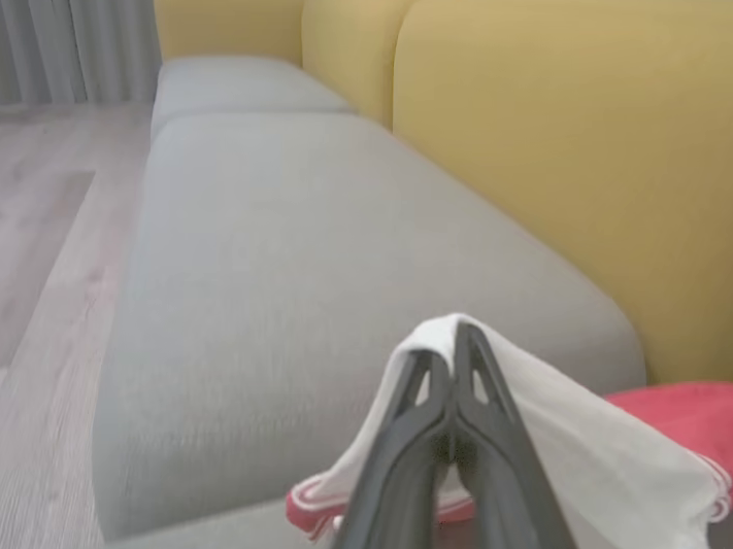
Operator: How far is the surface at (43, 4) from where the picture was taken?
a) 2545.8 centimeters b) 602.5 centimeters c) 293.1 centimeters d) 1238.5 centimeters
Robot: c
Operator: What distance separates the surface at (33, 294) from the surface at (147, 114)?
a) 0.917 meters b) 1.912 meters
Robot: b
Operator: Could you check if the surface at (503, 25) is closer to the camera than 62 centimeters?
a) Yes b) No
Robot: b
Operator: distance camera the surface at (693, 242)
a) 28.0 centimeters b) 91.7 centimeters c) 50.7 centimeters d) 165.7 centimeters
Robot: c
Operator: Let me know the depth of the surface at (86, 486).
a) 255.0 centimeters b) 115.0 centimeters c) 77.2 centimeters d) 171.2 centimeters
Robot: c
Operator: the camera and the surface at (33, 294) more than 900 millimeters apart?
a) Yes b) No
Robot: a
